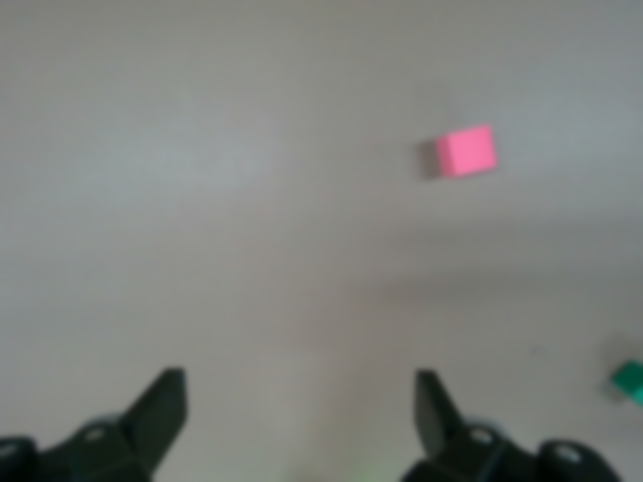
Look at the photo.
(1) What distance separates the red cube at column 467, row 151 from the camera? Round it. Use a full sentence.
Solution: By my estimate, the red cube at column 467, row 151 is 0.54 m from the camera.
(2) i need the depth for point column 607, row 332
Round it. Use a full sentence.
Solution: Point column 607, row 332 appears at a camera distance of 0.64 m.
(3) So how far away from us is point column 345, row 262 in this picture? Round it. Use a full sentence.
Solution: From the lens, point column 345, row 262 is about 0.62 m away.
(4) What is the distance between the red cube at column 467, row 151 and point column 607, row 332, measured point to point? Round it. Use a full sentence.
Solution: Taking depth into account, the red cube at column 467, row 151 and point column 607, row 332 are 0.40 m apart.
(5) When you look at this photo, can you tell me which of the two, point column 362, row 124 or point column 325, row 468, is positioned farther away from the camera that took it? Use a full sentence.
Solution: In terms of distance to the camera, between point column 362, row 124 and point column 325, row 468 the larger belongs to point column 325, row 468.
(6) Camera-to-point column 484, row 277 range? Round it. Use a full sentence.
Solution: Point column 484, row 277 lies at roughly 0.63 m from the camera.
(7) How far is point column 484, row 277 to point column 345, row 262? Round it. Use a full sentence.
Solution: The estimated distance from point column 345, row 262 to point column 484, row 277 is 0.23 m.
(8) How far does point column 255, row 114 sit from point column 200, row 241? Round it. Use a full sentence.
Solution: The distance from point column 200, row 241 to point column 255, row 114 is 0.22 m.
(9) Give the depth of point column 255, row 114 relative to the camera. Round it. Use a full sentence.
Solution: The range from the camera to point column 255, row 114 is 0.59 m.
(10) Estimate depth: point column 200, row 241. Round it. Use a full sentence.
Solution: Seen from the camera, point column 200, row 241 lies at a depth of 0.62 m.
